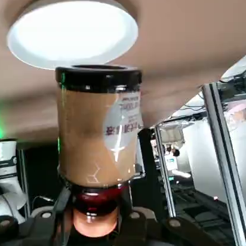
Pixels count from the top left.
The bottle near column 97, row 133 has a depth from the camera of 0.110 m.
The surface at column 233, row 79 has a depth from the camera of 0.817 m.
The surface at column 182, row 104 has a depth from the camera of 1.121 m.
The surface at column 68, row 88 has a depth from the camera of 0.108 m.
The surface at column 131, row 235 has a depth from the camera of 0.091 m.
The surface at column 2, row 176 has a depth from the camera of 1.217 m.
